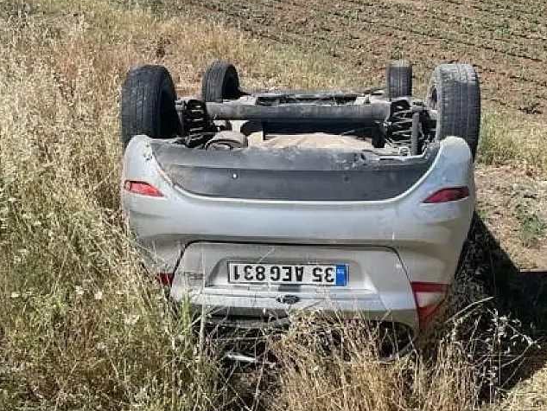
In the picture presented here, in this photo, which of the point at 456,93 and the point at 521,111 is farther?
the point at 521,111

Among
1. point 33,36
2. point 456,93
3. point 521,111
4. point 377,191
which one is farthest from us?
point 521,111

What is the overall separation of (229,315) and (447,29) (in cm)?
1302

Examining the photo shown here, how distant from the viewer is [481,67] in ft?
41.2

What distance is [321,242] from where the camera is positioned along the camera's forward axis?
10.1 ft

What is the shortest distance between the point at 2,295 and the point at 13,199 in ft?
1.59

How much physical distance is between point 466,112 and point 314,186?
1168 mm

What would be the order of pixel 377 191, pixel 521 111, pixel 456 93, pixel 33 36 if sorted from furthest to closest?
pixel 521 111 → pixel 33 36 → pixel 456 93 → pixel 377 191

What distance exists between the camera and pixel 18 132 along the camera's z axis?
170 inches

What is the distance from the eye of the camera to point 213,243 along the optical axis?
3.14m

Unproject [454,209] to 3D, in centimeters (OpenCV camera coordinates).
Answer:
(69, 2, 312)

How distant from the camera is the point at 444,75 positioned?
4.01 metres

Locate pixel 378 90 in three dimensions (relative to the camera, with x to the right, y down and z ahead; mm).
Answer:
(787, -860, 6111)

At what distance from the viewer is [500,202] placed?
19.8 ft

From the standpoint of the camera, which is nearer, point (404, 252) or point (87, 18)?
point (404, 252)

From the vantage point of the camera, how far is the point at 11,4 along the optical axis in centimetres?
1143

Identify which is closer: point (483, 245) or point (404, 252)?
point (404, 252)

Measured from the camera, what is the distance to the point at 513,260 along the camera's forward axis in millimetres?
5079

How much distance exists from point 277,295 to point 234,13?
1317 cm

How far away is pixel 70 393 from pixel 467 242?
2.26 m

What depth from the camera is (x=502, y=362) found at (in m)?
3.90

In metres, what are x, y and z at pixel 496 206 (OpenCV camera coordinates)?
(1.62, 0.01, 5.97)

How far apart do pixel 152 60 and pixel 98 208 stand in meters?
6.19
